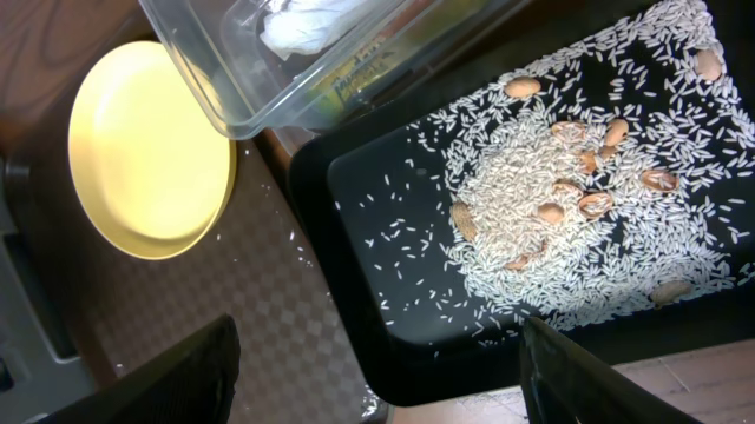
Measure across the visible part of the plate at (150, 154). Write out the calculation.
Real size: about 17.8 cm
Opposite edges: (86, 77), (201, 236)
Size in the image = sqrt((201 - 86)^2 + (236 - 77)^2) = 196 px
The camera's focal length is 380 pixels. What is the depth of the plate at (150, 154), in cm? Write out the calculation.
Depth = focal length * real size / size in the image = 380 * 17.8 / 196 = 34.5 cm
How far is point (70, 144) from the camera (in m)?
0.352
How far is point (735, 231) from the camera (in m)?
0.212
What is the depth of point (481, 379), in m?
0.247
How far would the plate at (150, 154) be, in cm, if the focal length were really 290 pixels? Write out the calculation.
Depth = focal length * real size / size in the image = 290 * 17.8 / 196 = 26.3 cm
